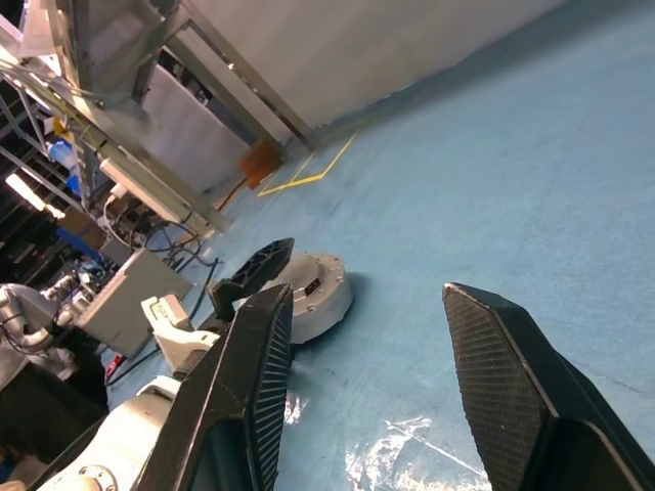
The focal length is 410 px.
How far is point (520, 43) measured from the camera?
460mm

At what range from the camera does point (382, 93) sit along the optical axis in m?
0.706

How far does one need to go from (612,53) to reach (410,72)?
13.40 inches

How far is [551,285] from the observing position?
0.220 meters

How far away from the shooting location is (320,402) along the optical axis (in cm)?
28.1

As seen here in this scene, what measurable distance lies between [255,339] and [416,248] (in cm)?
27.2

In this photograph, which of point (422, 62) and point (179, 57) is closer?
point (422, 62)

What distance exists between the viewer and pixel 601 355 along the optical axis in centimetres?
17.9

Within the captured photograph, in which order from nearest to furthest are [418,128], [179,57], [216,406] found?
1. [216,406]
2. [418,128]
3. [179,57]

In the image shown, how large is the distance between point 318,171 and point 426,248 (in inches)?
15.49

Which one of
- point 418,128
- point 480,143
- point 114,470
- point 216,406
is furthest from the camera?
point 418,128

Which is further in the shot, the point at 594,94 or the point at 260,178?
the point at 260,178

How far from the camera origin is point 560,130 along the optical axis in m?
0.305

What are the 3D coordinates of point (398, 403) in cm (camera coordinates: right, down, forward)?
(4.4, 9.1, 23.6)

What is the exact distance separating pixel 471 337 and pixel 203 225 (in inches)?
33.83

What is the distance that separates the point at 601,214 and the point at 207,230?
78.5 cm

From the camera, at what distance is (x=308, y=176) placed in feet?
2.324

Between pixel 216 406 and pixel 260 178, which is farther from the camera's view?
pixel 260 178

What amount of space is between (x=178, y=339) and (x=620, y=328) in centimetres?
26.0

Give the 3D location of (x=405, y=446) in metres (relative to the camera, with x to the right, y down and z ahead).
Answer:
(0.044, 0.106, 0.214)

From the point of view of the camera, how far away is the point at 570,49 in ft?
1.226

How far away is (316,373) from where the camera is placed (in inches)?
12.04

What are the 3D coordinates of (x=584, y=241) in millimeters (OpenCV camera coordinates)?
(146, -3, 224)
